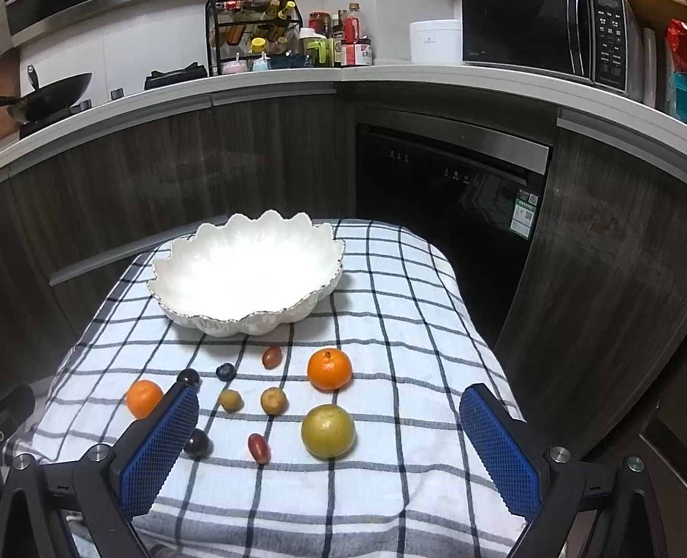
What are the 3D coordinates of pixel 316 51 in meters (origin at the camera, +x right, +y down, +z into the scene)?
(-0.081, -0.773, 0.877)

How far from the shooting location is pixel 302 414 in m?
0.293

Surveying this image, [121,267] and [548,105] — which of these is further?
[121,267]

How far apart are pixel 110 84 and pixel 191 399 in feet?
4.486

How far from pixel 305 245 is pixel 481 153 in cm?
37.5

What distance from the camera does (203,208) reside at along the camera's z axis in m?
0.795

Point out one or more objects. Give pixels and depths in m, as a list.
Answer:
- green fruit (328, 432): 0.239 m
- checked cloth (376, 493): 0.221 m
- empty white bowl (247, 265): 0.517 m

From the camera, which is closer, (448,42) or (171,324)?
(171,324)

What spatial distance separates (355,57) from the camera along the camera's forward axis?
81.7 cm

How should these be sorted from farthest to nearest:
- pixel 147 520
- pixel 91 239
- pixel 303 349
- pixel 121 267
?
1. pixel 121 267
2. pixel 91 239
3. pixel 303 349
4. pixel 147 520

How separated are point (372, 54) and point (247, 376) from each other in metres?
1.012

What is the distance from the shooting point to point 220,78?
0.620 metres

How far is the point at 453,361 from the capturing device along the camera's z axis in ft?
1.111

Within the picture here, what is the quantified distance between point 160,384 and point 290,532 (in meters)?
0.228

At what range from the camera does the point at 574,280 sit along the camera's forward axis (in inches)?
17.09

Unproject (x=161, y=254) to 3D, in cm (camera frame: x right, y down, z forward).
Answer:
(-36.0, -5.2, 56.1)

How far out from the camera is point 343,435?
0.789 ft

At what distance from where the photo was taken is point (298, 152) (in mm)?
856
